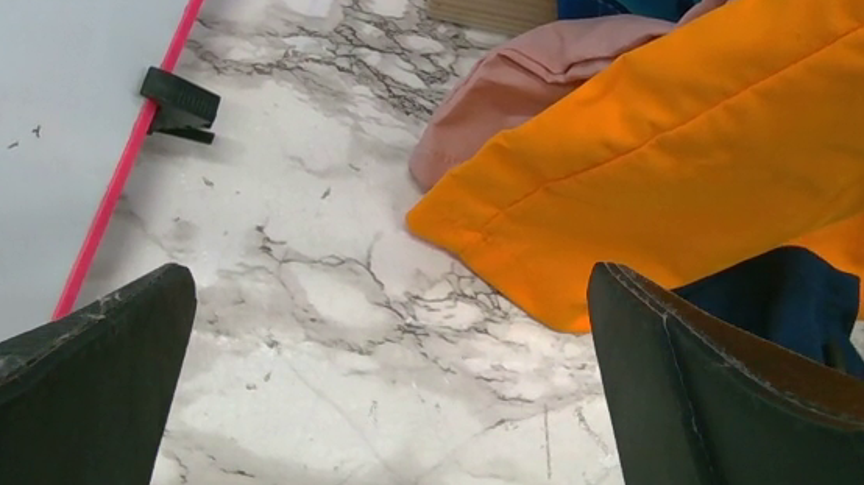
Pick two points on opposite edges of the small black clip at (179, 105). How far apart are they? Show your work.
Real span: about 2.7 cm
Edges: (148, 99), (215, 112)
Apparent span = sqrt((215 - 148)^2 + (112 - 99)^2) = 68 px
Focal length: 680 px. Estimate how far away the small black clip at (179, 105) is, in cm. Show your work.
Depth = focal length * real span / apparent span = 680 * 2.7 / 68 = 27.0 cm
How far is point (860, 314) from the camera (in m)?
0.37
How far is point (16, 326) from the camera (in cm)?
23.8
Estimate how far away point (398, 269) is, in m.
0.33
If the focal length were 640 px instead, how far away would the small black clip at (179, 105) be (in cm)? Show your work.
Depth = focal length * real span / apparent span = 640 * 2.7 / 68 = 25.4 cm
